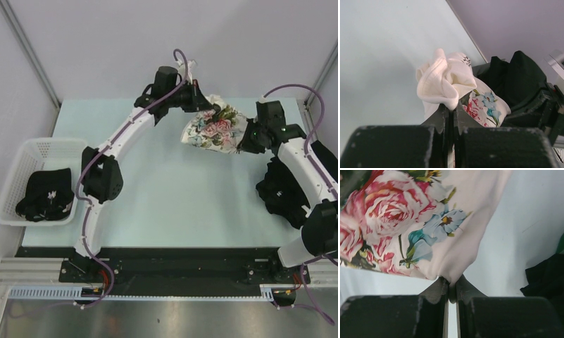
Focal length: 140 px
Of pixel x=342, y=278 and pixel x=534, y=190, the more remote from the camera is pixel x=342, y=278.
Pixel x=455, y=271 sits 4.4 in from the camera.
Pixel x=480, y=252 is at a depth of 11.8 in.
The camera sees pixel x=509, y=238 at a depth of 10.6 in.
